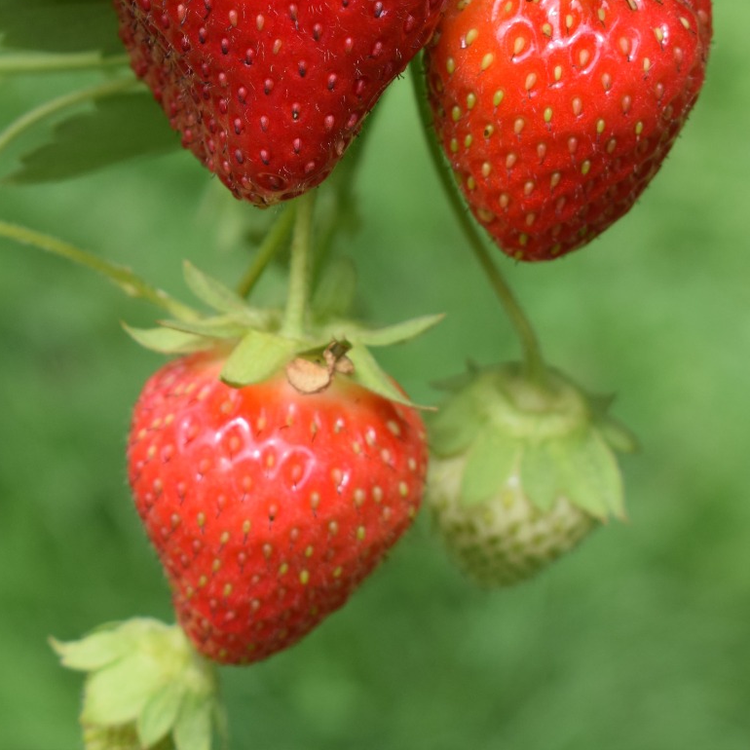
The distance between the lens and the strawberry stem at column 473, row 236 is 0.256 m.
The range from the camera to the small red strawberry at column 569, row 71 is 0.220 m.
